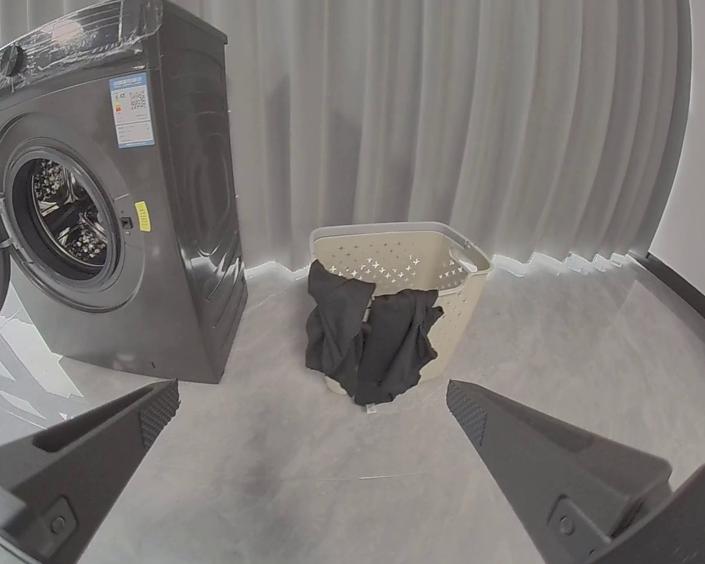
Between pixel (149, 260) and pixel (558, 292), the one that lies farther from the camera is pixel (558, 292).
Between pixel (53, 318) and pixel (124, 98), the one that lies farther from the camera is pixel (53, 318).
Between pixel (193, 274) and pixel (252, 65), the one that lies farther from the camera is pixel (252, 65).
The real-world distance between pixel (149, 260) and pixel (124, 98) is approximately 0.288m.
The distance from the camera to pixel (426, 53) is 0.715m.
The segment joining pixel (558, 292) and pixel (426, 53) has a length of 1.090m.
